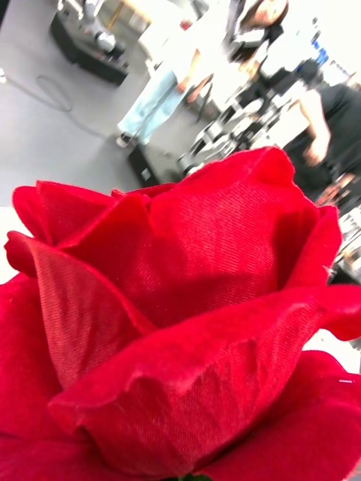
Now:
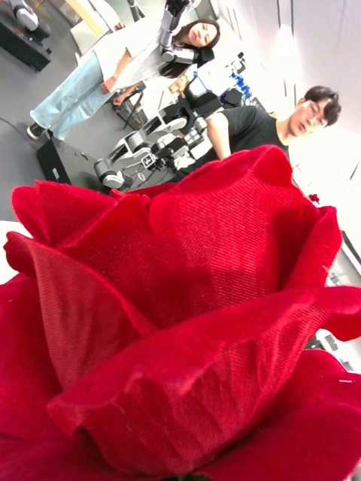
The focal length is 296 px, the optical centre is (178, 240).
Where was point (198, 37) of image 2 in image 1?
[266, 15]
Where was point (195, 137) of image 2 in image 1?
[272, 118]
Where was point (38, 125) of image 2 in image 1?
[126, 135]
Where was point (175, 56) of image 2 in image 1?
[243, 42]
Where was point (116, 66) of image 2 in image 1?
[190, 66]
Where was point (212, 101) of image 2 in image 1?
[286, 78]
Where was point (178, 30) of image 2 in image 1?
[245, 13]
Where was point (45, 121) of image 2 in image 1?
[131, 129]
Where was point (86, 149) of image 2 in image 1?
[169, 148]
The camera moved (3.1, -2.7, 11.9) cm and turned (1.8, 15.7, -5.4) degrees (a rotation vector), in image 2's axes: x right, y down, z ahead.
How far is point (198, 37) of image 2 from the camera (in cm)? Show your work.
Match in image 1: (266, 15)
Lens distortion: too large to triangulate
Depth by eye ≈ 202.1 cm
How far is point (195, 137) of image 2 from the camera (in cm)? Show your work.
Match in image 1: (272, 118)
Lens distortion: small
Corrected for the turn = (272, 118) rotated by (-1.8, -15.7, 5.4) degrees = (197, 140)
Disparity in y = 140 − 137 = 3 px, too small to triangulate
Depth by eye ≈ 230.6 cm
